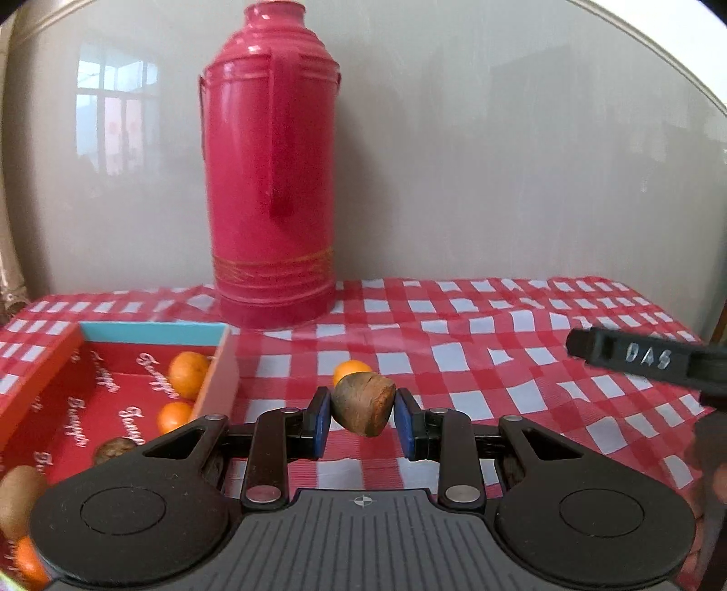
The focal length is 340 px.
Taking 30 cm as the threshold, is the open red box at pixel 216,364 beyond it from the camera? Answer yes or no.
No.

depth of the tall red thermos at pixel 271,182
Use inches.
10.4 in.

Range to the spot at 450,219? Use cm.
48.7 cm.

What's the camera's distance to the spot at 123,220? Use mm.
425 mm.

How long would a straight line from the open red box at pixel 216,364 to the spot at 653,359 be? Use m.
0.259 m.

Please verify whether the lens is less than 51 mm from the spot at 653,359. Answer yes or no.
No.

